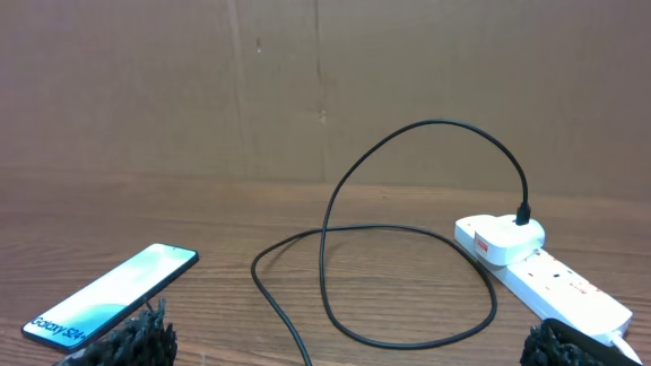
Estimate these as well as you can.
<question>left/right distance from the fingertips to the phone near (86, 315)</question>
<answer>Left by 0.263 m</answer>
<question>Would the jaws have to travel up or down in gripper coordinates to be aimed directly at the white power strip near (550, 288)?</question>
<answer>Down</answer>
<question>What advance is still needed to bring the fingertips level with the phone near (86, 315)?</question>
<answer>Approx. 0.198 m</answer>
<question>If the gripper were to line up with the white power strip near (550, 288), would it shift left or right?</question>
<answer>Right</answer>
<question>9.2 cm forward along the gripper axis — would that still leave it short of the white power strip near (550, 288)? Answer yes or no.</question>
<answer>Yes</answer>
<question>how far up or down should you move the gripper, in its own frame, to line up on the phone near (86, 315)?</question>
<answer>Down by 0.174 m</answer>
